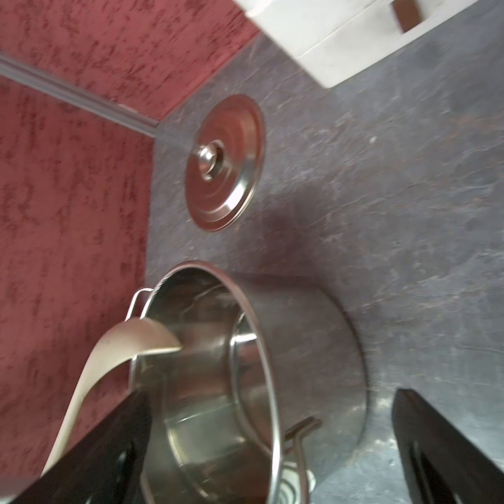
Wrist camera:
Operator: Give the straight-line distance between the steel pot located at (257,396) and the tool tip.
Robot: roughly 14.9 inches
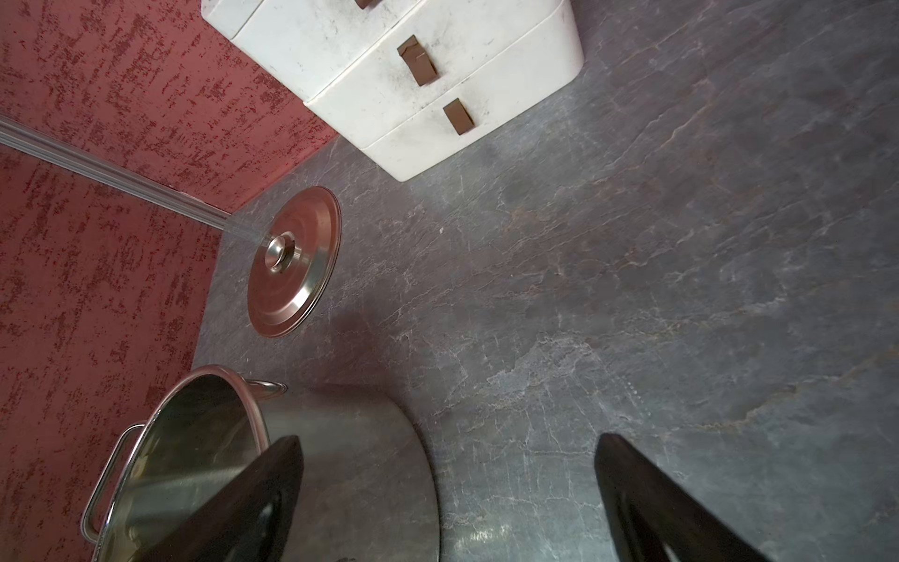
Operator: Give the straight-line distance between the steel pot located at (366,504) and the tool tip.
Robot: roughly 6.7 inches
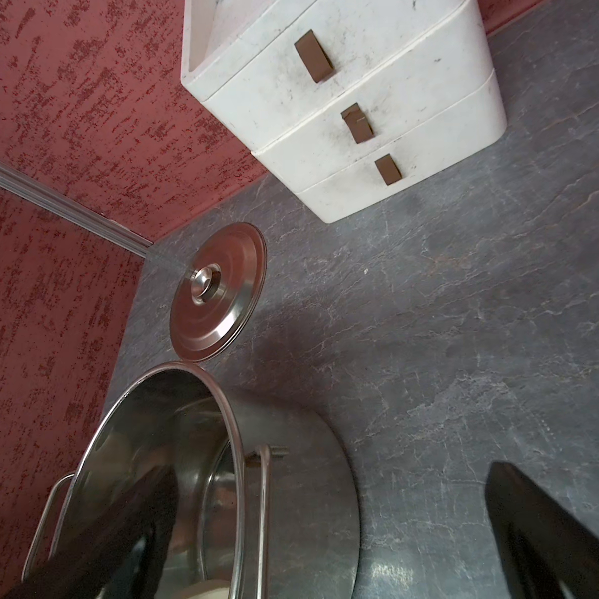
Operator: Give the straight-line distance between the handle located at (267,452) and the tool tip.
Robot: roughly 6.1 inches
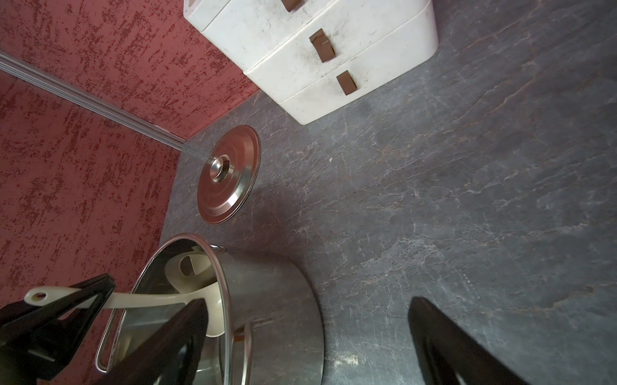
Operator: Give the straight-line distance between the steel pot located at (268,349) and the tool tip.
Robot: roughly 6.4 inches
